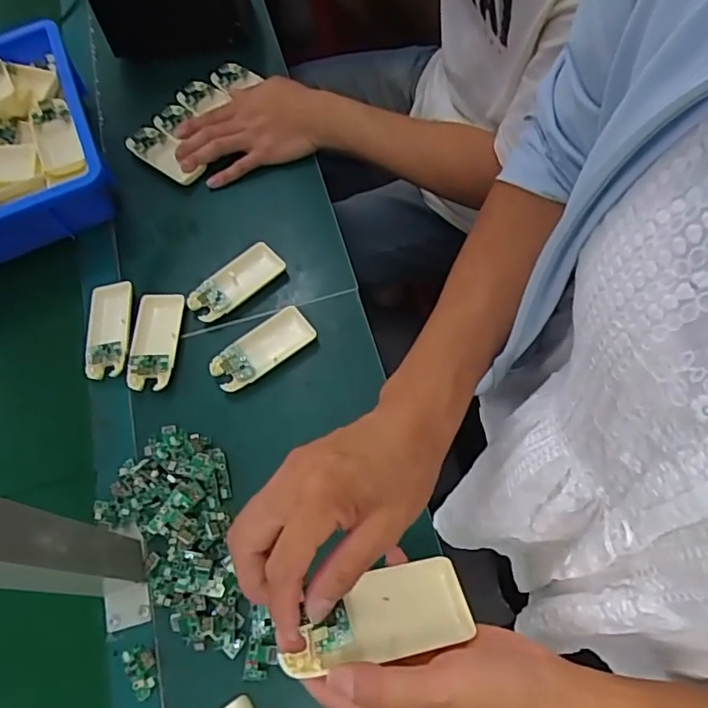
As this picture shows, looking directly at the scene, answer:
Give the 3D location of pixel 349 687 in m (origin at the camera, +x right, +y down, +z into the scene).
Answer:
(-0.002, 0.160, 0.270)

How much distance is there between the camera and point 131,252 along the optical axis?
0.650 meters

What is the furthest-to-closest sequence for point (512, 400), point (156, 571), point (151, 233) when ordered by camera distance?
1. point (151, 233)
2. point (156, 571)
3. point (512, 400)

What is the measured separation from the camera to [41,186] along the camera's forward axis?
62.4 centimetres

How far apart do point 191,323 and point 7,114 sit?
33.7cm

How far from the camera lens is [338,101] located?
0.667 metres

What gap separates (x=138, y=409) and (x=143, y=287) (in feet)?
0.474

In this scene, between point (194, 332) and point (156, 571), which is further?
point (194, 332)

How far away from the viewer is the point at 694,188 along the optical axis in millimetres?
159

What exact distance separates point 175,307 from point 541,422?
43.3 cm

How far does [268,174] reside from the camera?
69.2 cm

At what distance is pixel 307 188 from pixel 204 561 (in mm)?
430

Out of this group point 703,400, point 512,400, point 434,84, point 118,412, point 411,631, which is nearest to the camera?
point 703,400

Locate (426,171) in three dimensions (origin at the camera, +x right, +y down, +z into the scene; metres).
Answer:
(0.084, -0.212, 0.651)

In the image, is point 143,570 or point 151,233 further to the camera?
point 151,233

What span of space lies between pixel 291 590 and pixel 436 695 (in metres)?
0.080

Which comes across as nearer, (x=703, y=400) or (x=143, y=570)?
(x=703, y=400)

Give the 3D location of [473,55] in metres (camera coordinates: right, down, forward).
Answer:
(0.141, -0.353, 0.664)

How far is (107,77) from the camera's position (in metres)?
0.792

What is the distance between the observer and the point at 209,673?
45.7cm

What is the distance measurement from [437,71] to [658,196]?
0.704m

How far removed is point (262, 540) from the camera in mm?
275

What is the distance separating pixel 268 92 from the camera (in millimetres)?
668
